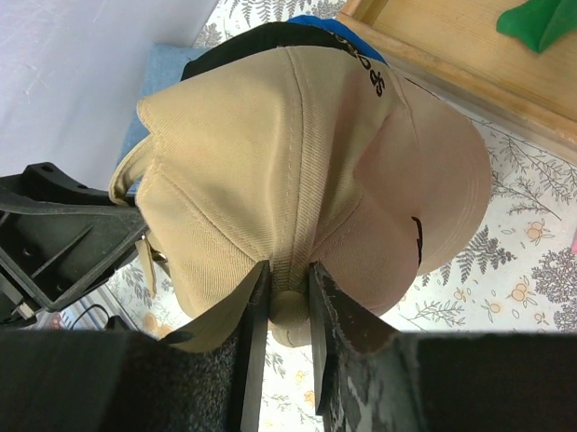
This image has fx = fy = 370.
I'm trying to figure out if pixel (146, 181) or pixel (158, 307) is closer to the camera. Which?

Pixel (146, 181).

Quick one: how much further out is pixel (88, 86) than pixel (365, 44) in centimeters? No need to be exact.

27cm.

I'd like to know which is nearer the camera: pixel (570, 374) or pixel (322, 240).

Pixel (570, 374).

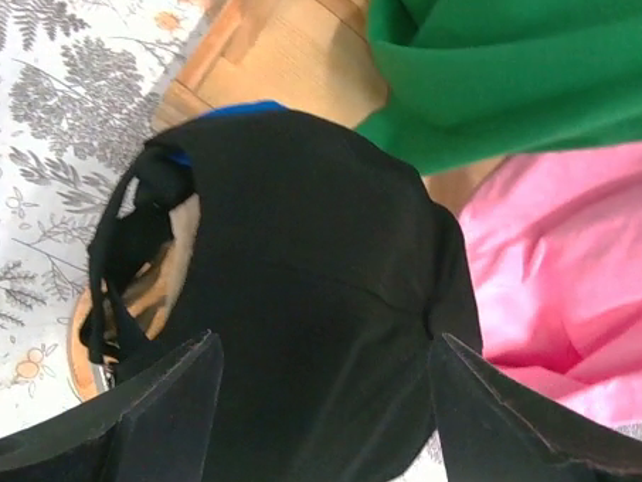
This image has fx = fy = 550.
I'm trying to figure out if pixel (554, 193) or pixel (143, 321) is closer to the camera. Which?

Pixel (143, 321).

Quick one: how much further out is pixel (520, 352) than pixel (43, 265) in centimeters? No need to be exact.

12cm.

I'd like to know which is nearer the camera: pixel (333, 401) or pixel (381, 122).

Pixel (333, 401).

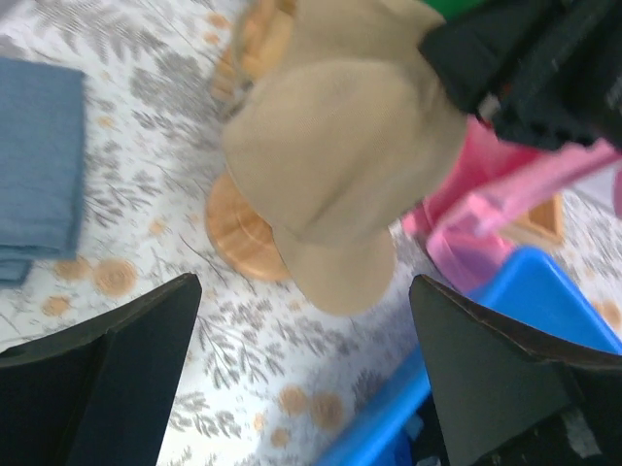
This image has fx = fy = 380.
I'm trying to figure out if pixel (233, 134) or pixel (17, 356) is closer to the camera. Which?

Pixel (17, 356).

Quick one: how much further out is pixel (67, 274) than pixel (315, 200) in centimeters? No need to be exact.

13cm.

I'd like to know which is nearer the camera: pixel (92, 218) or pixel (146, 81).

Pixel (92, 218).

